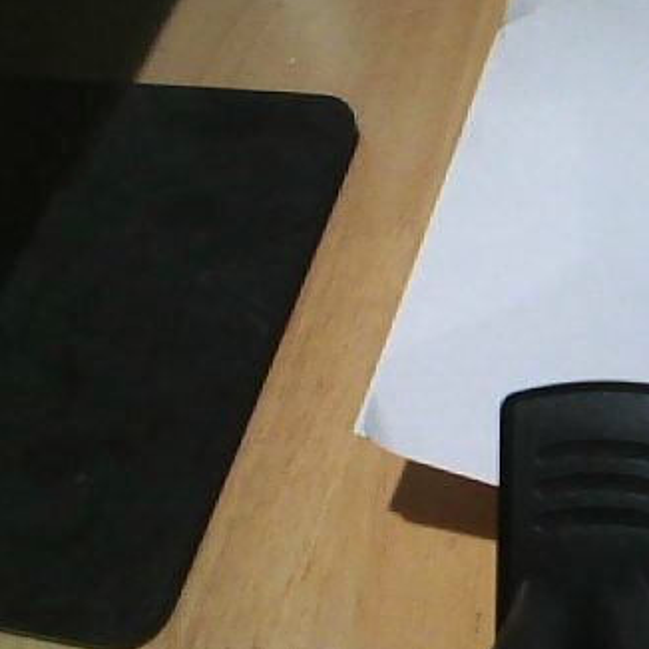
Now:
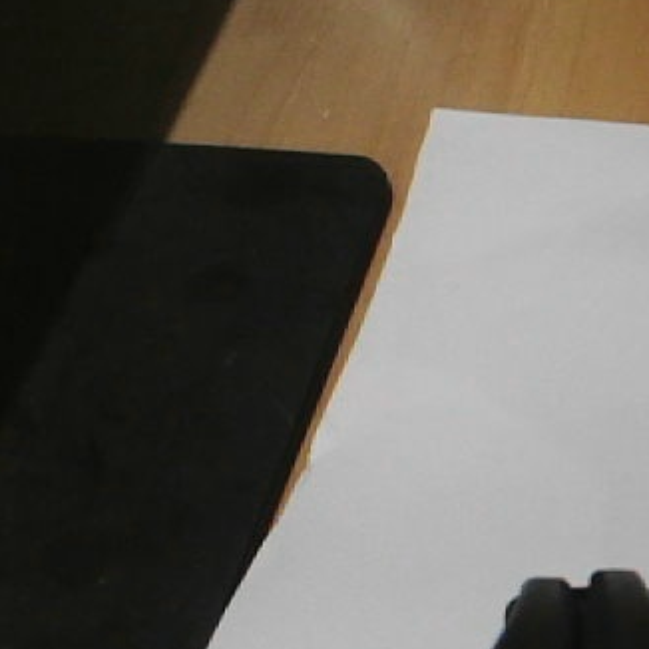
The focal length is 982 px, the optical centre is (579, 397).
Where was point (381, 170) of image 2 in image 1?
[348, 108]
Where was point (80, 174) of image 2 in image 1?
[48, 111]
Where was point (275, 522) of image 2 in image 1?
[252, 424]
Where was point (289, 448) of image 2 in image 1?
[266, 355]
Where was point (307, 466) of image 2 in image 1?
[282, 374]
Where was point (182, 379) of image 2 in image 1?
[156, 295]
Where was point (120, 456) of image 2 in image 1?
[95, 368]
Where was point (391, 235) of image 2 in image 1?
[359, 168]
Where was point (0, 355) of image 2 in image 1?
out of view
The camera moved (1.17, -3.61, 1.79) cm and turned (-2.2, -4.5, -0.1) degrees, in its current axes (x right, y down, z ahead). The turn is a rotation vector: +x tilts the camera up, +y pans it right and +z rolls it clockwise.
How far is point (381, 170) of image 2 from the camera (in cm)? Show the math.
Same point in image 1: (348, 108)
Lens distortion: small
Corrected for the turn = (348, 108) rotated by (2.2, 4.5, 0.1) degrees = (426, 71)
Parallax in y = 71 − 170 = -99 px
Pixels from centre = 71 − 397 = -326 px
Depth = (focal length × move down − pixels from centre × move ahead) ÷ parallax = (982 × (-3.61) − (-326) × 1.79) ÷ (-99) = (-3545.02 − (-583.54)) ÷ (-99) = -2961.48 ÷ (-99) = 29.9 cm
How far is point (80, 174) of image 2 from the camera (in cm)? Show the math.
Same point in image 1: (48, 111)
Lens distortion: small
Corrected for the turn = (48, 111) rotated by (2.2, 4.5, 0.1) degrees = (139, 81)
Parallax in y = 81 − 174 = -93 px
Pixels from centre = 81 − 397 = -316 px
Depth = (focal length × move down − pixels from centre × move ahead) ÷ parallax = (982 × (-3.61) − (-316) × 1.79) ÷ (-93) = (-3545.02 − (-565.64)) ÷ (-93) = -2979.38 ÷ (-93) = 32.0 cm
